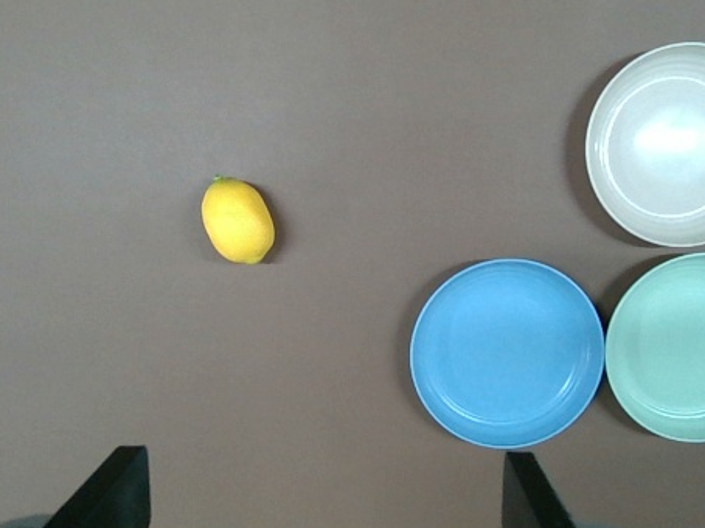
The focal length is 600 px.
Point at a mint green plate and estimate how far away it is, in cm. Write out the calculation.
Position in the image: (704, 340)
Edge pixels: (702, 253), (702, 441)
Size in pixels = 441 - 253 = 188 px
Physical size: about 19.8 cm
Distance from the camera = focal length * physical size / size in pixels = 600 * 19.8 / 188 = 63.2 cm
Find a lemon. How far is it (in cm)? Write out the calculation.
Position in the image: (238, 219)
Edge pixels: (216, 178), (257, 261)
Size in pixels = sqrt((257 - 216)^2 + (261 - 178)^2) = 93 px
Physical size: about 8.7 cm
Distance from the camera = focal length * physical size / size in pixels = 600 * 8.7 / 93 = 56.1 cm
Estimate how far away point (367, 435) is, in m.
0.647
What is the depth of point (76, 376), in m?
0.644
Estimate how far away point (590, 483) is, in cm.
64.8
